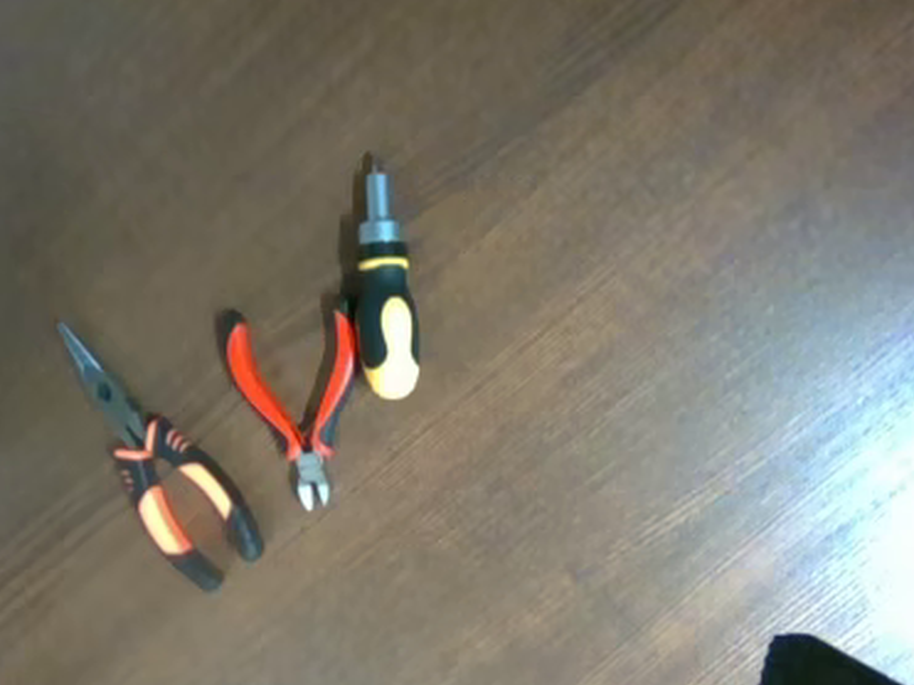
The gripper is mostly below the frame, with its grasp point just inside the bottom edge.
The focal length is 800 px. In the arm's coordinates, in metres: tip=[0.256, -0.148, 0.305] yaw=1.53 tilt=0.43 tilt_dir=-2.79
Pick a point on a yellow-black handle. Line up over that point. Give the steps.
Yellow-black handle: at (388, 309)
Spot straight below the gripper: (486, 430)
Gap right in the picture ≈ -0.045 m
Gap up in the picture ≈ 0.060 m
Picture right, in the arm's axes = (cos(yaw), sin(yaw)) = (cos(1.53), sin(1.53)) = (0.041, 0.999)
Picture up, in the arm's axes = (-sin(yaw), cos(yaw)) = (-0.999, 0.041)
Move = gap right * picture right + gap up * picture up = -0.045 * (0.041, 0.999) + 0.060 * (-0.999, 0.041) = (-0.062, -0.042) m
Target = tip + move = (0.256, -0.148) + (-0.062, -0.042) = (0.194, -0.190) m
Distance to move = sqrt((-0.062)^2 + (-0.042)^2) = 0.075 m
Lined up before moving (within 0.02 m)? 0.075 >= 0.02, so no
